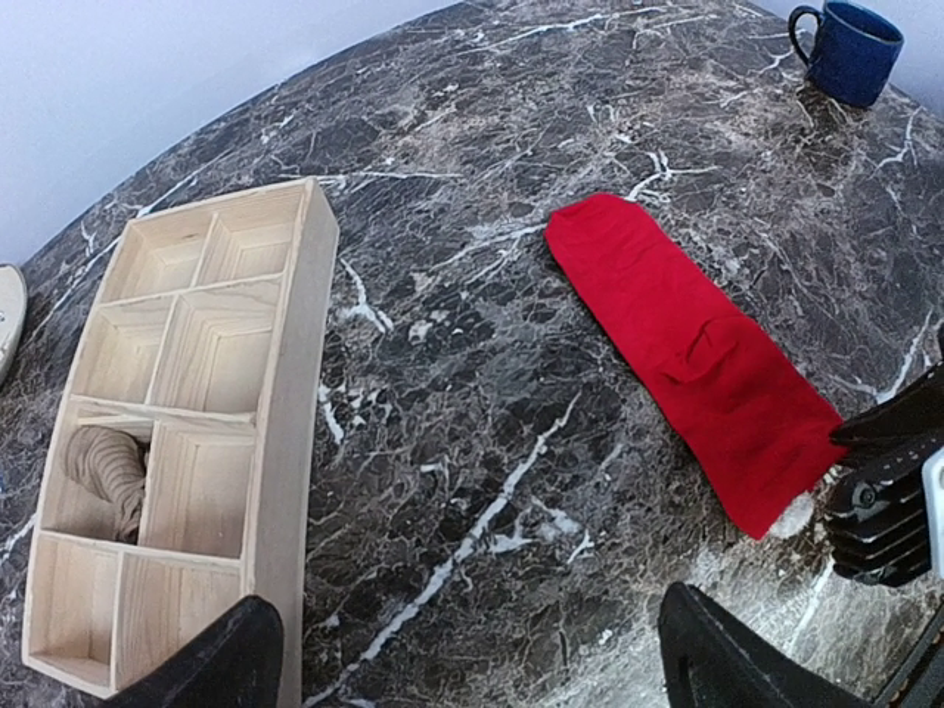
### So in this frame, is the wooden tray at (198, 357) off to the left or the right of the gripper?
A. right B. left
B.

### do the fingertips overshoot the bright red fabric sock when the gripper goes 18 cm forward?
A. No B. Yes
B.

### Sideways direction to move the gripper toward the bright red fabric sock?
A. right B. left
A.

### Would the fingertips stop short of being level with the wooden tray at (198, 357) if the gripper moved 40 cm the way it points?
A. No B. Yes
A.

